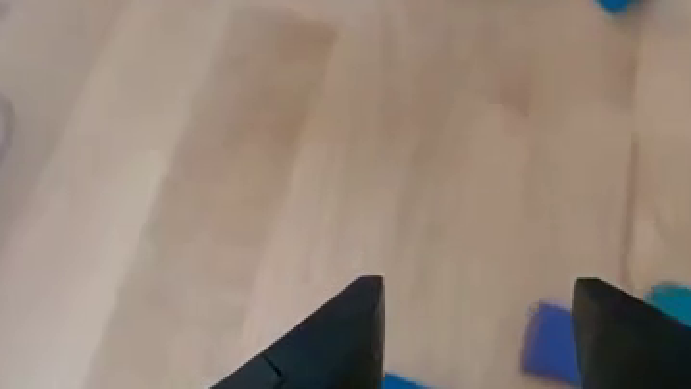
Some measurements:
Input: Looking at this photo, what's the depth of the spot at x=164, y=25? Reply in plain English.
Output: The spot at x=164, y=25 lies at roughly 29.1 cm from the camera.
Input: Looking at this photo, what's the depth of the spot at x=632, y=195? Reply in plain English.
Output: The spot at x=632, y=195 lies at roughly 25.3 cm from the camera.
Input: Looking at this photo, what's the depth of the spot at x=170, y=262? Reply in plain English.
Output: The spot at x=170, y=262 lies at roughly 24.7 cm from the camera.
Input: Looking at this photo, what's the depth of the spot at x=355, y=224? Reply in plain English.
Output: The spot at x=355, y=224 lies at roughly 25.1 cm from the camera.
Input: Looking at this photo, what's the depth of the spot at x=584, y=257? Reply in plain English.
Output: The spot at x=584, y=257 lies at roughly 24.3 cm from the camera.
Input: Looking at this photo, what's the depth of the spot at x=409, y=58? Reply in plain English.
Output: The spot at x=409, y=58 lies at roughly 28.1 cm from the camera.
